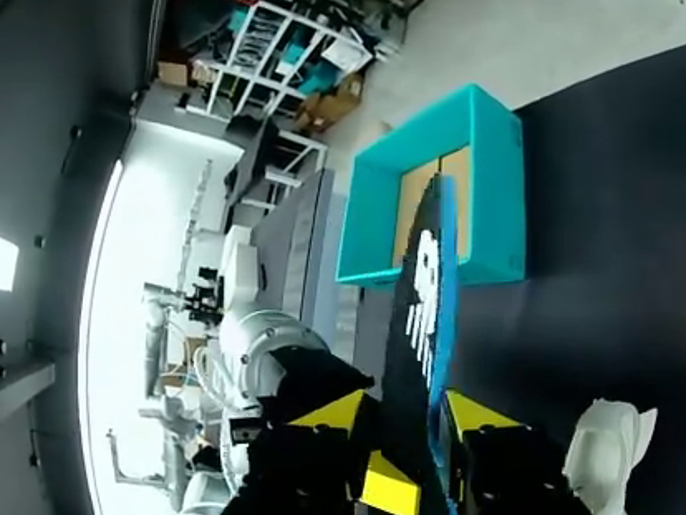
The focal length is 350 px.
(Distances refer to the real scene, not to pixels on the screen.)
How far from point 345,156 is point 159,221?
2.704m

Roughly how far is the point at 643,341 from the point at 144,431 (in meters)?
5.147

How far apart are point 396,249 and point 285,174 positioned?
3342 millimetres

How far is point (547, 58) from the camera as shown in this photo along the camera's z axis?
136.6 centimetres

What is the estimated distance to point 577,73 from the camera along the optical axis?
1200mm

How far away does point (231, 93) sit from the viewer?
4.153m

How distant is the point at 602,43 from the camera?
1071 mm

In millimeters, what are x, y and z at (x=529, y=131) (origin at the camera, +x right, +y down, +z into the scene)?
(317, -226, 518)

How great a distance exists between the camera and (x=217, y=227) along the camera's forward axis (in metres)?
4.504

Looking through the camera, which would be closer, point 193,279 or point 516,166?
point 516,166

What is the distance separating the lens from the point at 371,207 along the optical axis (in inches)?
31.10

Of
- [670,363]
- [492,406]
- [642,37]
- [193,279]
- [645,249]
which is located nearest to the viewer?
[670,363]

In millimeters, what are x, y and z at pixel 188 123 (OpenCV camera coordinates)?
(-2264, -1864, 4347)

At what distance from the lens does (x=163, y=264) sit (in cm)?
417.8

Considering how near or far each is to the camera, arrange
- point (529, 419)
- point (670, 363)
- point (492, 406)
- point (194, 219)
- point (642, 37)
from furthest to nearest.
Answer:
point (194, 219)
point (642, 37)
point (492, 406)
point (529, 419)
point (670, 363)

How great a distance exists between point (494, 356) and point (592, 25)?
5.777ft

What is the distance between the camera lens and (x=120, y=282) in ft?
12.843

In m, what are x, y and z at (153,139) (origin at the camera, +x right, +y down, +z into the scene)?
(-2.768, -1.638, 4.242)

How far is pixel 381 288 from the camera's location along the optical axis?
760 millimetres

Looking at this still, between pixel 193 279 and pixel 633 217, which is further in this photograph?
pixel 193 279

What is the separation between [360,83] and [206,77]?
2.102m

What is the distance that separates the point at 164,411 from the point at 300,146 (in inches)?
131.97

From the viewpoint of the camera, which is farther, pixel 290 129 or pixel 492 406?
pixel 290 129
